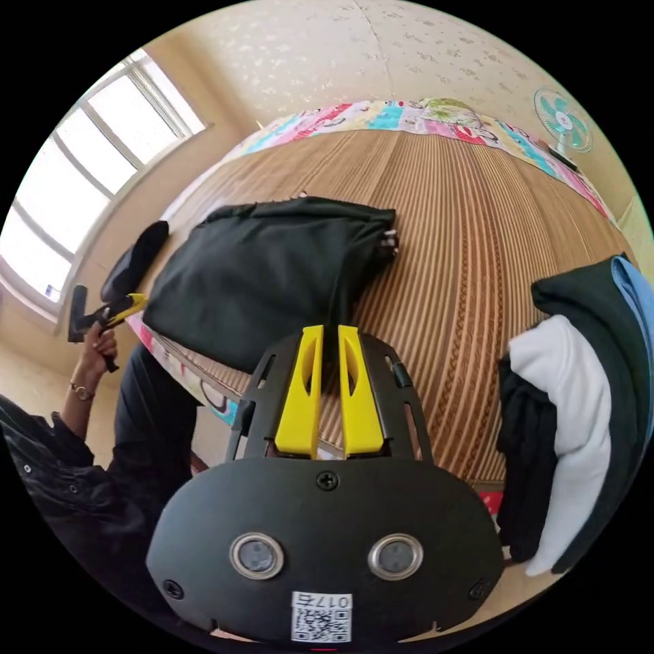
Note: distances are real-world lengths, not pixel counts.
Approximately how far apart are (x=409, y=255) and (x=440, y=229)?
0.247ft

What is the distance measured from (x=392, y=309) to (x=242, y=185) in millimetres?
623

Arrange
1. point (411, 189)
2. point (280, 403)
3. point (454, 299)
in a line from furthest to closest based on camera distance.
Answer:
1. point (411, 189)
2. point (454, 299)
3. point (280, 403)

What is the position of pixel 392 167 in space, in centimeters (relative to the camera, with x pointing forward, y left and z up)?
(31.4, -14.2, 36.9)

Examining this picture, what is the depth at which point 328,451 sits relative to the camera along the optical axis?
0.580 feet

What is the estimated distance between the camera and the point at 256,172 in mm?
479

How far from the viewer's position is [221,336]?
232 millimetres

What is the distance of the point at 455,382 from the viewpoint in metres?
0.16

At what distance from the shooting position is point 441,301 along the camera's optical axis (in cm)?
19.5

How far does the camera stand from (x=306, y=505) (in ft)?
0.12

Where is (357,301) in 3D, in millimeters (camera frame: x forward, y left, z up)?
(222, -35, 38)

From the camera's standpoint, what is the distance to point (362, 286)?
8.81 inches

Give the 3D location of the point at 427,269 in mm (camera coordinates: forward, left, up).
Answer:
(212, -123, 80)

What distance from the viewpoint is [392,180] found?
0.30m

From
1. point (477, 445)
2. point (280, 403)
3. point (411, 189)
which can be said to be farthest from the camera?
point (411, 189)

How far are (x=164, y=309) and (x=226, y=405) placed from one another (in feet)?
0.77

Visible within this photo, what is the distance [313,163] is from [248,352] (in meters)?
0.51

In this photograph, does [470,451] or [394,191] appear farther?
[394,191]

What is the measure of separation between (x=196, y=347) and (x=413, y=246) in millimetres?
344

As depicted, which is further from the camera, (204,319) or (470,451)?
(204,319)

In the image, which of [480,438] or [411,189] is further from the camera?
[411,189]

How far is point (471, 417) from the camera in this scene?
0.15m

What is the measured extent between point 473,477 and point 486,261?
0.26m
